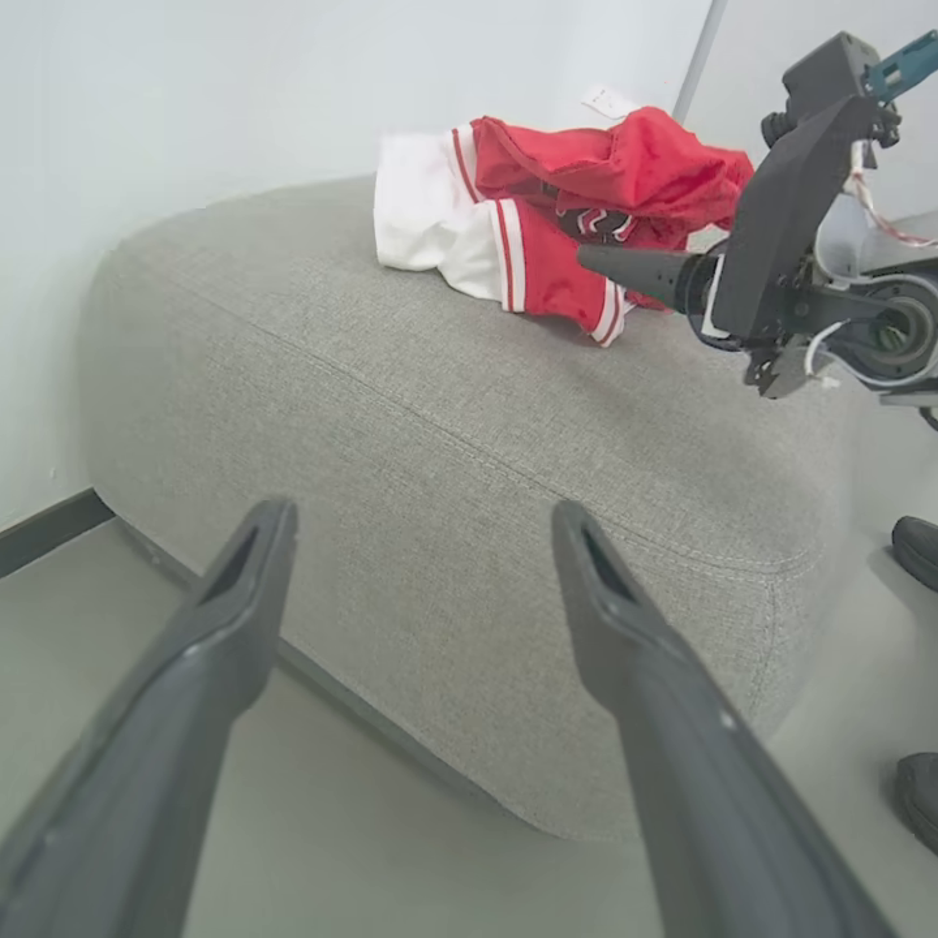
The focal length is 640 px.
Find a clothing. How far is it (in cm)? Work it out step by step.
Position in the image: (498, 193)
Opposite edges: (389, 138), (683, 247)
Apparent size = √((683 − 389)² + (247 − 138)²) = 314 px
Physical size ≈ 20.1 cm
Depth = focal length × physical size / apparent size = 640 × 20.1 / 314 = 41.0 cm
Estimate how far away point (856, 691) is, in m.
0.686
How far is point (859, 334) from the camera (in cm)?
24.3
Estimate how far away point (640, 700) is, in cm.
9.1
